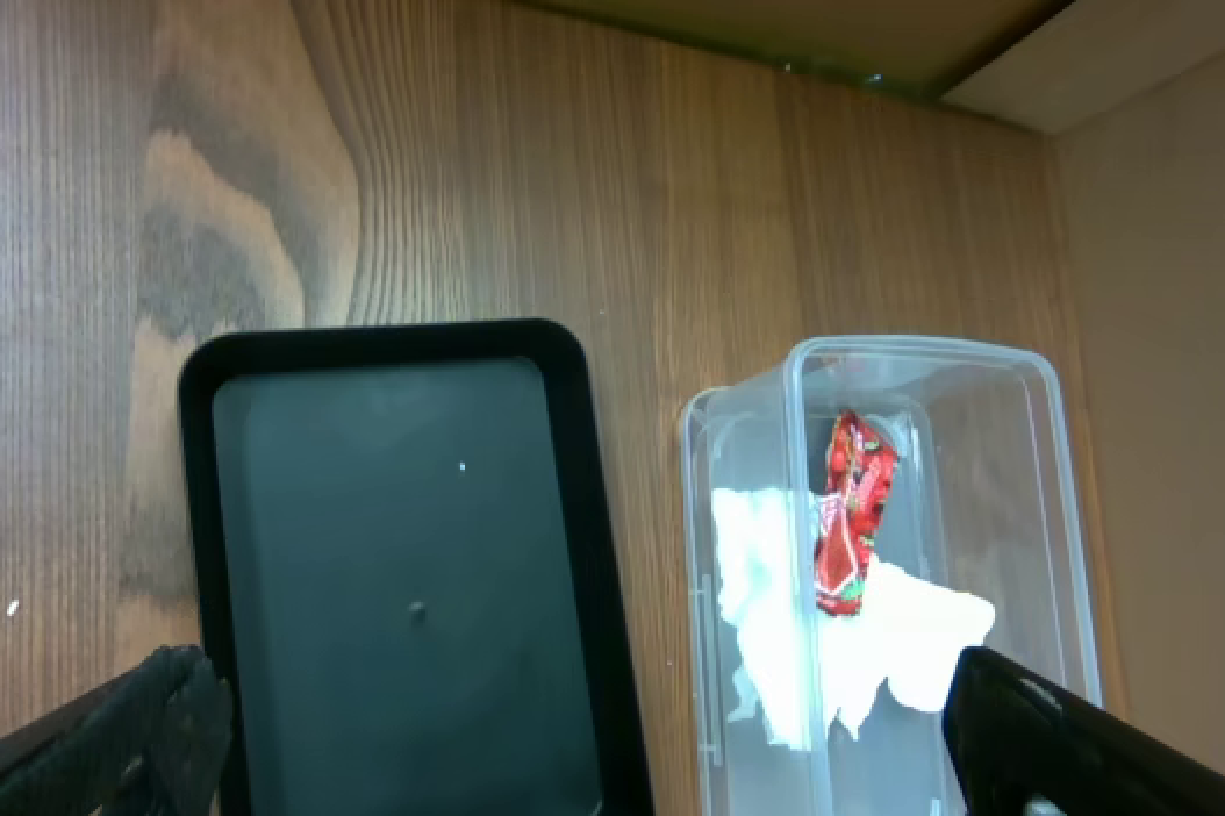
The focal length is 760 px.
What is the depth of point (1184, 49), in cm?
50.1
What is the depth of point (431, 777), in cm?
36.2
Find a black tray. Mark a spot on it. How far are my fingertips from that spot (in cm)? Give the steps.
Where the fingertips would meet: at (579, 686), depth ≈ 9.5 cm
Black tray: at (412, 596), depth ≈ 37.2 cm
Forward = object depth - fingertip depth = 37.2 - 9.5 = 27.7 cm
Right of the fingertips ≈ -8.5 cm
Down from the fingertips ≈ 5.4 cm
Straight-line distance = sqrt(forward^2 + right^2 + down^2) = sqrt(27.7^2 + (-8.5)^2 + 5.4^2) = 29.5 cm
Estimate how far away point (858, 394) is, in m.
0.463
